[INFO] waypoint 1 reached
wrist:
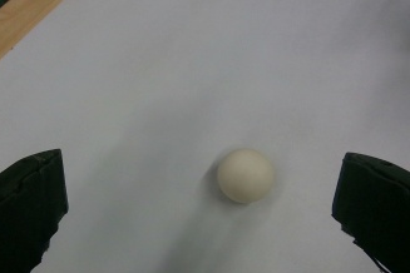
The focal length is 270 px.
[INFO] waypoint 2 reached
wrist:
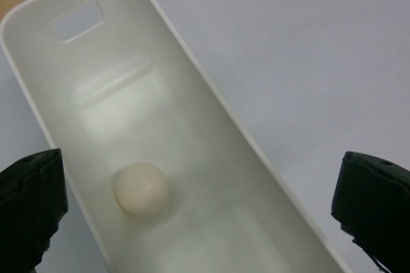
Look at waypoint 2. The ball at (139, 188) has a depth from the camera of 22.1 centimeters.
